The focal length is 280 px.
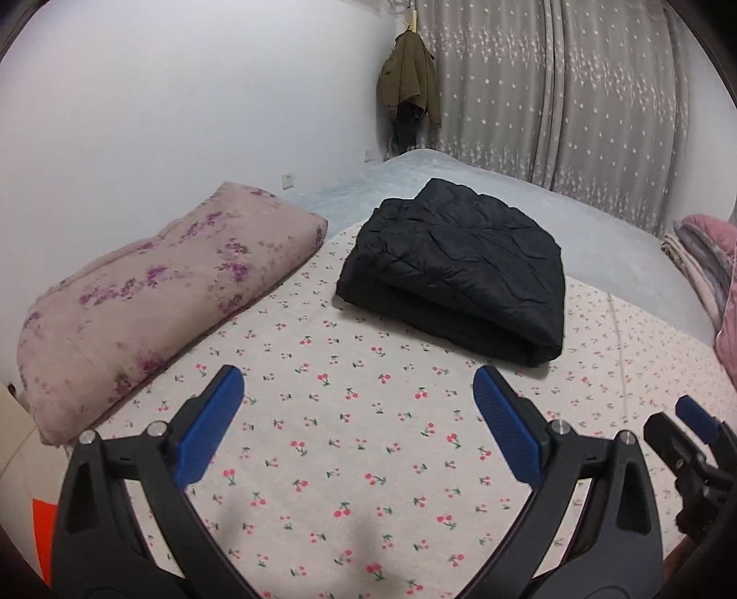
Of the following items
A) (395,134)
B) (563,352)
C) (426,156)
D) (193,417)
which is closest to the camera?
(193,417)

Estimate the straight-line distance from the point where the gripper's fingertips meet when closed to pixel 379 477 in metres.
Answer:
0.138

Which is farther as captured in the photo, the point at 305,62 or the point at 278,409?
the point at 305,62

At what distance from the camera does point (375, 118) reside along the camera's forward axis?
2.042 metres

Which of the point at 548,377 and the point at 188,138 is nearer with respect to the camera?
the point at 548,377

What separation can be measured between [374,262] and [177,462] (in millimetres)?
277

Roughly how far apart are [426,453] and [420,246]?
21.8cm

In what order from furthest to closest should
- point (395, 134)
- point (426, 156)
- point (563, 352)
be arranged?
point (395, 134) > point (426, 156) > point (563, 352)

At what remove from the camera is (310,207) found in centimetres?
66.6

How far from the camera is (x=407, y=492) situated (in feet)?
0.605

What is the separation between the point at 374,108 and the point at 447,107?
0.736 meters

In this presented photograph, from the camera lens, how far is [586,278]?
1.477ft

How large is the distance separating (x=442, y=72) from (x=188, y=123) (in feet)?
7.378

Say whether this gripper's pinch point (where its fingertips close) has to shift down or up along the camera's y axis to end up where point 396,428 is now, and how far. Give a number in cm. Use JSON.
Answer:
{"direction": "down", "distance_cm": 9.1}

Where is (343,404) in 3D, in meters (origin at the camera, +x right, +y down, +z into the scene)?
(-0.013, 0.109, 0.256)

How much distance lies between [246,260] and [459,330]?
28.1 cm

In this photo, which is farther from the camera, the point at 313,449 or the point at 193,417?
the point at 313,449

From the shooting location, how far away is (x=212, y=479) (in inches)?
7.11

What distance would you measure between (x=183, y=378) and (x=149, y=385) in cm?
4.7

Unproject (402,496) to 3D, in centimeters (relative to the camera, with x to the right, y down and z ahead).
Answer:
(3.6, 16.6, 18.2)

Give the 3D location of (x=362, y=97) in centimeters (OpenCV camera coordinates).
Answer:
(3.4, -146.3, 178.9)

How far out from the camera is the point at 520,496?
6.57 inches

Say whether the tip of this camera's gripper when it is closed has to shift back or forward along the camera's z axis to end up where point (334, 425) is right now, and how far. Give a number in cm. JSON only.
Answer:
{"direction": "forward", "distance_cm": 10.6}

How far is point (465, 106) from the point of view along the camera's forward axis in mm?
2029

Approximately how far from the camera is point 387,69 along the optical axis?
5.697 ft

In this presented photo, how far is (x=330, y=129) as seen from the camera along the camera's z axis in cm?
164.6

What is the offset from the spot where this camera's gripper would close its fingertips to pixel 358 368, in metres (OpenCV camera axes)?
(0.001, 0.048, 0.162)
